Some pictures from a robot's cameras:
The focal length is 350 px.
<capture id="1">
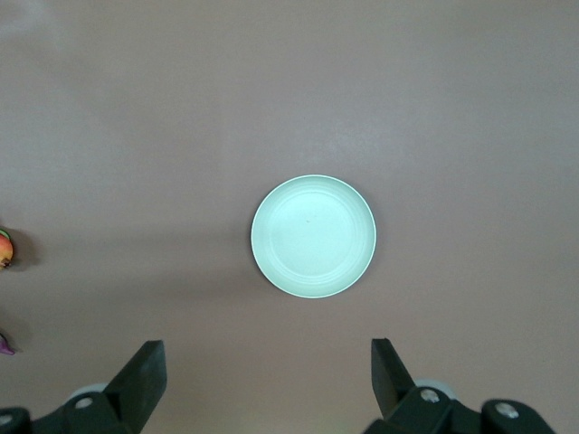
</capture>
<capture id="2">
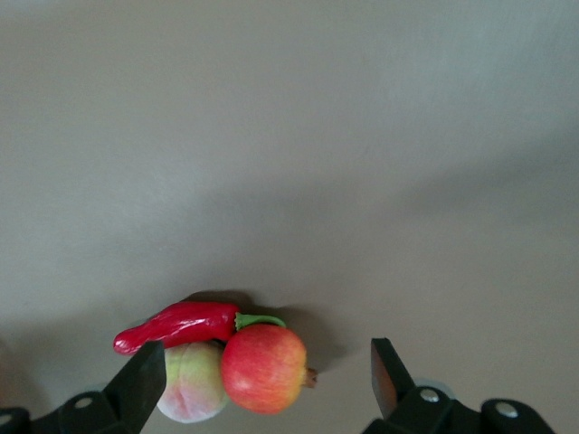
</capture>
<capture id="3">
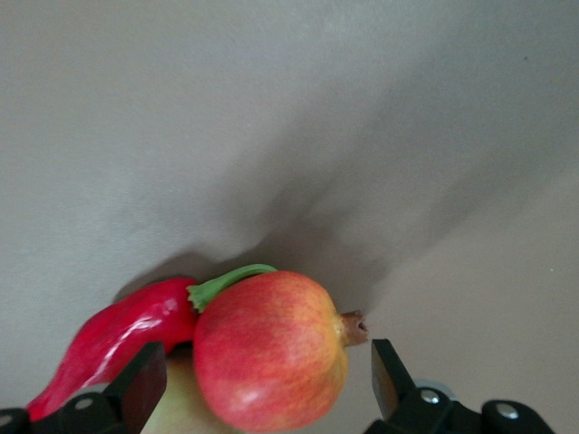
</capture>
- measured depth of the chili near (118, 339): 178 millimetres
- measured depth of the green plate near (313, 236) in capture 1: 644 millimetres
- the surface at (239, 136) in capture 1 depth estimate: 628 millimetres
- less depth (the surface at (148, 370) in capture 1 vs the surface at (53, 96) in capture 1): the surface at (148, 370) in capture 1
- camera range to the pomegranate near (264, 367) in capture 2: 291 millimetres
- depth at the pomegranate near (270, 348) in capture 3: 149 millimetres
